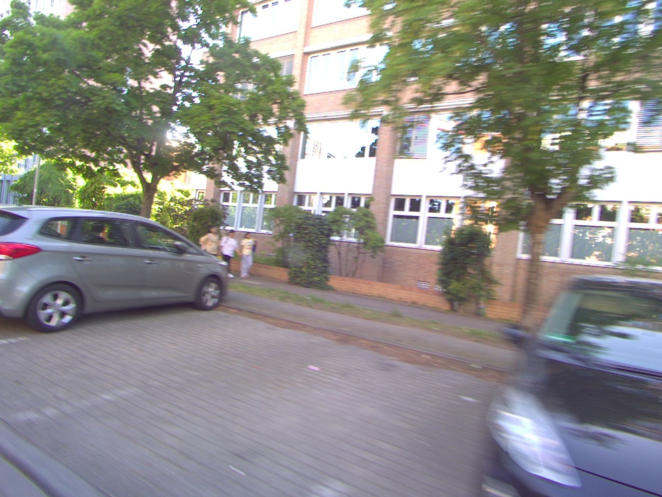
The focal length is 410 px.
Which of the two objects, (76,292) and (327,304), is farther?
(327,304)

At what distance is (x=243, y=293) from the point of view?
34.0ft

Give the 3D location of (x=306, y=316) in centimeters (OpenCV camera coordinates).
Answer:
(-47, 125, 781)

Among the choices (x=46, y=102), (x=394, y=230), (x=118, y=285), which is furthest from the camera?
(x=394, y=230)

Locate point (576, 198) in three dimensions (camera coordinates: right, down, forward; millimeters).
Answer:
(4675, -913, 7640)

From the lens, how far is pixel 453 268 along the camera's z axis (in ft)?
36.1

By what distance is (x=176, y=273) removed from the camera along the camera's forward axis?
704cm

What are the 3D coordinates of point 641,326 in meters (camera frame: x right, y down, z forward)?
(3.04, 0.74, 3.88)

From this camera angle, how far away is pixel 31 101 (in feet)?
32.8

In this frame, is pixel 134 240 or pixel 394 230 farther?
pixel 394 230

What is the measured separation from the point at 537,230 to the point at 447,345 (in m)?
2.70

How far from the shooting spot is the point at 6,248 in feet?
16.5

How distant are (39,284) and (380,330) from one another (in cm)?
498

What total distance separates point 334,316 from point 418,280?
9551 mm

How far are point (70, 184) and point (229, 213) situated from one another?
17.5 m

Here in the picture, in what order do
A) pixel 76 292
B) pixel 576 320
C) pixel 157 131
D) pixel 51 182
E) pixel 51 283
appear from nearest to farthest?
pixel 576 320 < pixel 51 283 < pixel 76 292 < pixel 157 131 < pixel 51 182

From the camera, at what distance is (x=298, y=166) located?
21123 millimetres

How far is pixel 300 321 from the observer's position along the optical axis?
727 cm

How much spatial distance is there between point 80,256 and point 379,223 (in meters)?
13.5

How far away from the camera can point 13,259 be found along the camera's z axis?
4.97 m

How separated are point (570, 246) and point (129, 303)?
46.6 feet

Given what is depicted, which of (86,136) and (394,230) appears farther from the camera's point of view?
(394,230)

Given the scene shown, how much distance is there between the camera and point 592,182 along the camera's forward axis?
7.84 metres
